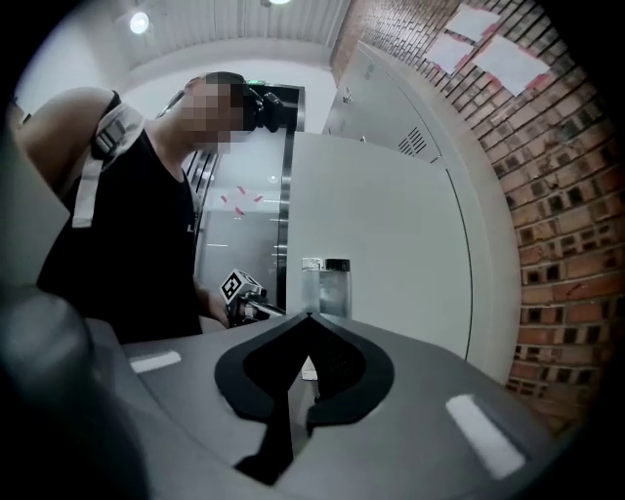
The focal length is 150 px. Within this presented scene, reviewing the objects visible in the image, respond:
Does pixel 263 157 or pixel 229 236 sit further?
pixel 263 157

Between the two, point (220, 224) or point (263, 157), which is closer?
point (220, 224)

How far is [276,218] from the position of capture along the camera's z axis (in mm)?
1239

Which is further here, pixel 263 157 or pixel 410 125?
pixel 263 157

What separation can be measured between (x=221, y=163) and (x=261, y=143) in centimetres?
51.2

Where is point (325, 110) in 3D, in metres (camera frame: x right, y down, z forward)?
(0.151, -1.629, 1.382)

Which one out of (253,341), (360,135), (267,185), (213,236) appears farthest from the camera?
(267,185)

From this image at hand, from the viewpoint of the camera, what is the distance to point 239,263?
109.7 cm

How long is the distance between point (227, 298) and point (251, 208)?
42.85 inches

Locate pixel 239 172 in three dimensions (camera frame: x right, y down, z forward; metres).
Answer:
(-0.728, -0.746, 1.287)

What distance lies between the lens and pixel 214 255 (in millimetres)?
1068

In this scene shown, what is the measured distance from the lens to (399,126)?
271mm

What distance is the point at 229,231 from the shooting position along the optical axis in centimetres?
113.3

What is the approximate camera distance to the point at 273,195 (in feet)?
4.227

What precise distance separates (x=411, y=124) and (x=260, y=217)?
1.191 metres

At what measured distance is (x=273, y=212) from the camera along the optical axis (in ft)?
4.094

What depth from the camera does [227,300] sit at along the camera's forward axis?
29.1cm

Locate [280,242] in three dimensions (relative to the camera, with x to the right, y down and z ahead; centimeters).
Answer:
(-26.4, -3.8, 119.1)

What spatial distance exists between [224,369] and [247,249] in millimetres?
1199

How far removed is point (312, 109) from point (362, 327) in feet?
7.083

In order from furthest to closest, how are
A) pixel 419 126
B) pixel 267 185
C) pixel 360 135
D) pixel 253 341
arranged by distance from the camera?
1. pixel 267 185
2. pixel 360 135
3. pixel 419 126
4. pixel 253 341

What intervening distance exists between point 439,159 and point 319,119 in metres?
1.730

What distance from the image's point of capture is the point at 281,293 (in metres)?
1.099
